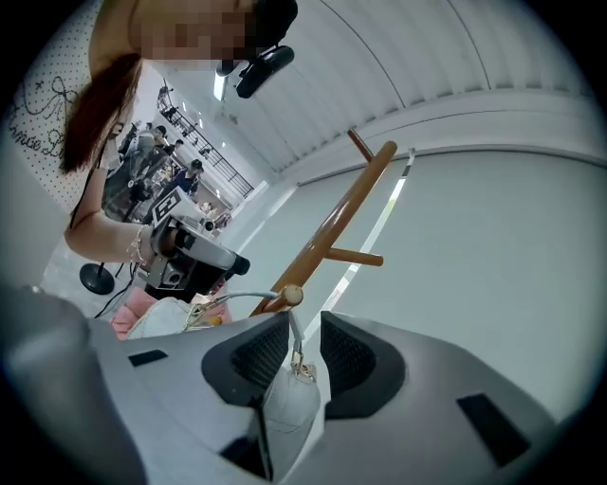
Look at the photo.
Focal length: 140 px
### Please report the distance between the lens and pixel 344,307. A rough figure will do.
Around 21 inches

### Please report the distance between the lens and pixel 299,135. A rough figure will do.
Around 69 inches

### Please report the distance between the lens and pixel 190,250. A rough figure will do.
Around 6 inches

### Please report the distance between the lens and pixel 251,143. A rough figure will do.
Around 97 inches

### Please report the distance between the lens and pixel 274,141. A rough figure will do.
Around 83 inches

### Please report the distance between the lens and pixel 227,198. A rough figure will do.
Around 244 inches

